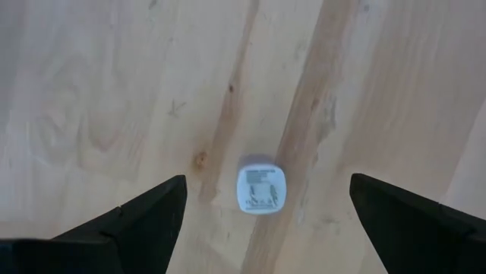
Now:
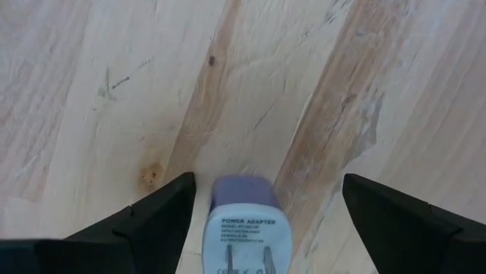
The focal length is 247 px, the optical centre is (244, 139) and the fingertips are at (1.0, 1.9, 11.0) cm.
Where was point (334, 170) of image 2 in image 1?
[312, 147]
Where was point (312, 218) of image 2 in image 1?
[302, 182]
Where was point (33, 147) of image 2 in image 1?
[132, 148]
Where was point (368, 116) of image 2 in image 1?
[328, 112]
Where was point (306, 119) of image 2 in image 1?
[290, 118]
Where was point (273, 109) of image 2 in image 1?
[269, 113]
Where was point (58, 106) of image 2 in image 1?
[146, 123]
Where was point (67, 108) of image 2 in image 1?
[151, 124]
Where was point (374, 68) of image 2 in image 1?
[327, 83]
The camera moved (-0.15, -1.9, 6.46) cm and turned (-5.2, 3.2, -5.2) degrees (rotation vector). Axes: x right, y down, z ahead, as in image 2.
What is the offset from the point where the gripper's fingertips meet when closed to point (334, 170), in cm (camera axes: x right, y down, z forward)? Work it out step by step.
In image 1: (312, 147)
Lens distortion: small
Corrected for the turn = (312, 147) rotated by (5.2, -3.2, 5.2) degrees = (297, 130)
Disparity in y = 130 - 170 = -40 px
Pixels from centre = 130 - 139 = -9 px
Depth = (focal length * move down - pixels from centre * move ahead) / disparity = (247 * (-1.9) - (-9) * 6.46) / (-40) = (-469.3 - (-58.14)) / (-40) = -411.16 / (-40) = 10.3 cm
Right of the camera = (x - centre x) * depth / focal length = (334 - 244) * 10.3 / 247 = 3.8 cm
Down from the camera = (y - centre y) * depth / focal length = (170 - 139) * 10.3 / 247 = 1.3 cm
From the fingertips = (right, down, depth) - fingertips = (3.8, 1.3, 10.3) - (1.0, 1.9, 11.0) = (2.8, -0.6, -0.7) cm
Would the fingertips close on that exact spot? maybe
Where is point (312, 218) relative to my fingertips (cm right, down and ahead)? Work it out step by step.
In image 1: (302, 182)
Lens distortion: small
Corrected for the turn = (302, 182) rotated by (5.2, -3.2, 5.2) degrees = (284, 163)
Disparity in y = 163 - 218 = -55 px
Pixels from centre = 163 - 139 = 24 px
Depth = (focal length * move down - pixels from centre * move ahead) / disparity = (247 * (-1.9) - 24 * 6.46) / (-55) = (-469.3 - 155.04) / (-55) = -624.34 / (-55) = 11.4 cm
Right of the camera = (x - centre x) * depth / focal length = (312 - 244) * 11.4 / 247 = 3.1 cm
Down from the camera = (y - centre y) * depth / focal length = (218 - 139) * 11.4 / 247 = 3.6 cm
From the fingertips = (right, down, depth) - fingertips = (3.1, 3.6, 11.4) - (1.0, 1.9, 11.0) = (2.1, 1.7, 0.4) cm
Would the fingertips close on that exact spot? maybe
